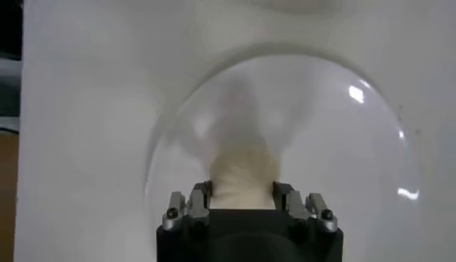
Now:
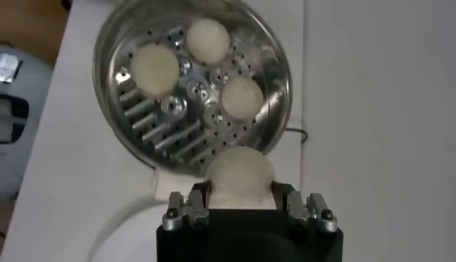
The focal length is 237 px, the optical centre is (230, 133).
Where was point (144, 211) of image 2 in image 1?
[233, 73]
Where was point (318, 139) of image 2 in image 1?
out of view
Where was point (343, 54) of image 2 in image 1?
out of view
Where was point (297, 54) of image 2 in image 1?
out of view
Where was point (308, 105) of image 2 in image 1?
out of view
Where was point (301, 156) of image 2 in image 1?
out of view
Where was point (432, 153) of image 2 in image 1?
out of view
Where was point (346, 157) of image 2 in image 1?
out of view
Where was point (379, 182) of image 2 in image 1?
out of view
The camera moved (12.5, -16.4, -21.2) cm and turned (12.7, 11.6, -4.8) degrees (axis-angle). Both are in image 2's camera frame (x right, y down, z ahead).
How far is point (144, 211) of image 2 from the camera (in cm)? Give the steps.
Match in image 1: (233, 73)
Lens distortion: small
Corrected for the turn = (233, 73) rotated by (-12.7, -11.6, 4.8) degrees = (188, 125)
Parallax in y = 125 - 211 = -86 px
Pixels from centre = 125 - 133 = -8 px
Depth = (focal length · move down - pixels from centre · move ahead) / parallax = (237 · (-16.4) - (-8) · (-21.2)) / (-86) = (-3886.8 - 169.6) / (-86) = -4056.4 / (-86) = 47.2 cm
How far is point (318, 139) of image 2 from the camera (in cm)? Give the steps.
Match in image 1: out of view, so can't triangulate
Depth ≈ 64.8 cm
